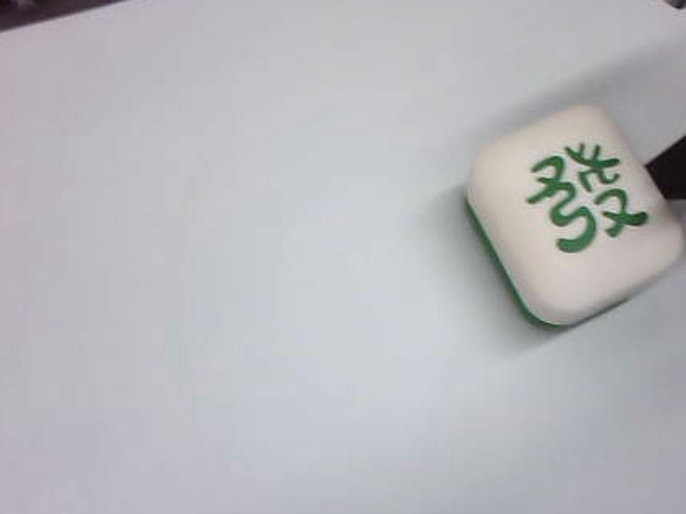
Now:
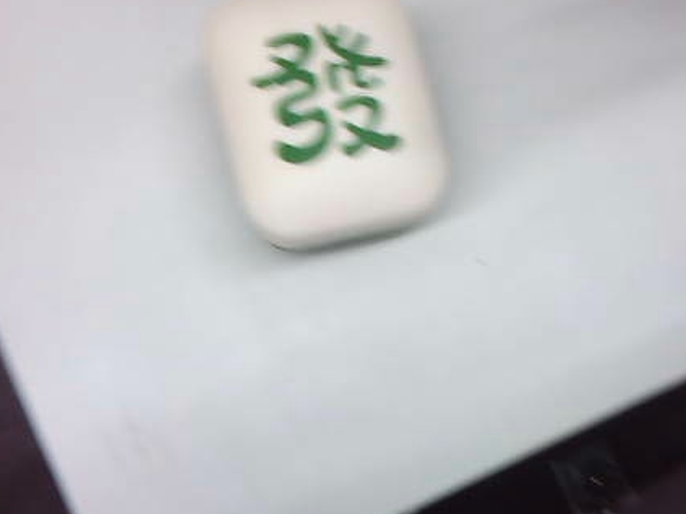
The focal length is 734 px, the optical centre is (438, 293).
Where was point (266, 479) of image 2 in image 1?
out of view
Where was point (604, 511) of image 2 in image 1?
out of view
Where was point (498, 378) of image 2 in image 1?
out of view
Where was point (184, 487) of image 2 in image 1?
out of view
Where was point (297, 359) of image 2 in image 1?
out of view
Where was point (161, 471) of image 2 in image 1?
out of view
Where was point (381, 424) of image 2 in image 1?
out of view
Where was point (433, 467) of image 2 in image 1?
out of view
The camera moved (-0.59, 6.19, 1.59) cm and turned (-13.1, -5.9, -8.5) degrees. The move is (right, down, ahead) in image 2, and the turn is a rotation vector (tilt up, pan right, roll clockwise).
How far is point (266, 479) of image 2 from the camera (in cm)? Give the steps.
In image 1: out of view, so can't triangulate
Depth by eye ≈ 32.5 cm
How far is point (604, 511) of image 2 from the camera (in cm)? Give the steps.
In image 1: out of view, so can't triangulate
Depth by eye ≈ 86.4 cm
